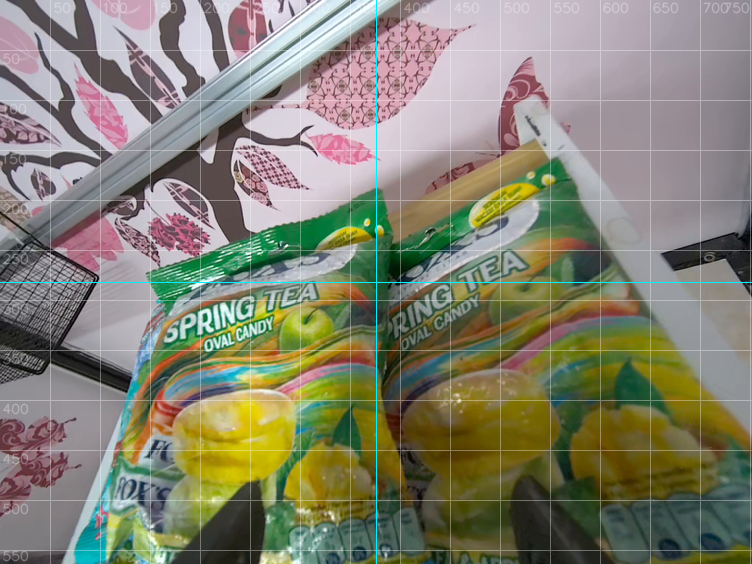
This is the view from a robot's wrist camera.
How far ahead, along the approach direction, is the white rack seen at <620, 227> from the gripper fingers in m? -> 0.061 m
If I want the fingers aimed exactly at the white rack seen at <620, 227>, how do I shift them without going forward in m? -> Right 0.086 m; up 0.052 m
